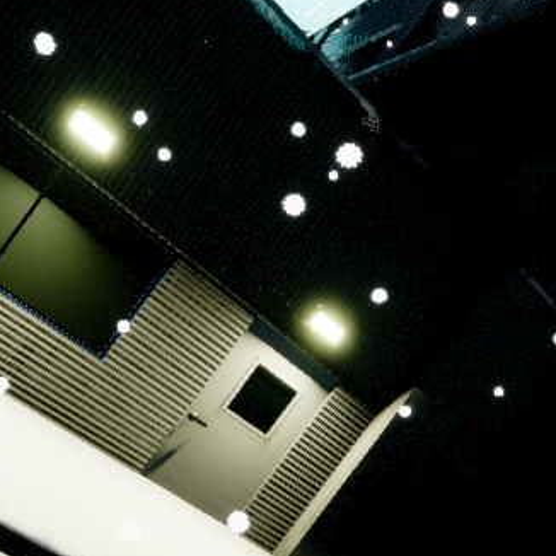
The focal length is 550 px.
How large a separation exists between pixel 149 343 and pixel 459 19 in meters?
12.6

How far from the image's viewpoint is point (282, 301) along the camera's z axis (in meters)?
6.65

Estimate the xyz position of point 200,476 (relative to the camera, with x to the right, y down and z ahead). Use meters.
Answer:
(-0.98, 2.48, 6.52)

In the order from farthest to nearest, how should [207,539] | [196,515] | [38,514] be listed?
1. [196,515]
2. [207,539]
3. [38,514]

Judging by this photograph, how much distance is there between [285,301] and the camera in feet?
21.9

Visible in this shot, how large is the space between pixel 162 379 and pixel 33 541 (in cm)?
293

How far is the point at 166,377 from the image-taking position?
6136 mm

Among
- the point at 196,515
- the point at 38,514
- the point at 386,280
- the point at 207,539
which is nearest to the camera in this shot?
the point at 38,514

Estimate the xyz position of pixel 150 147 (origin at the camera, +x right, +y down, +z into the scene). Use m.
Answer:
(-1.38, -1.36, 5.79)

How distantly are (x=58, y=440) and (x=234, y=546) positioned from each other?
8.23 ft

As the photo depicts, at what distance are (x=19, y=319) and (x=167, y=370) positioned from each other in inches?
69.3

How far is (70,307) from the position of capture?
5.71 meters

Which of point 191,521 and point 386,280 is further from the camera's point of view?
point 386,280

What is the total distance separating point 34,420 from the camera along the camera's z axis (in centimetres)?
530

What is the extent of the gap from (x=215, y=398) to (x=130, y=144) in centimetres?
307

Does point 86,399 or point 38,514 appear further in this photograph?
point 86,399

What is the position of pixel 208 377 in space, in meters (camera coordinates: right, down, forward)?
(-0.85, 1.20, 6.36)

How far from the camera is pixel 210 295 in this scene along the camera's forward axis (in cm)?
626

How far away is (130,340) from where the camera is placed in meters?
5.91

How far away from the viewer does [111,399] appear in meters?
5.89

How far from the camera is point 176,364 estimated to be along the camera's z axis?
20.2 ft

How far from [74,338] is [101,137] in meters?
2.14
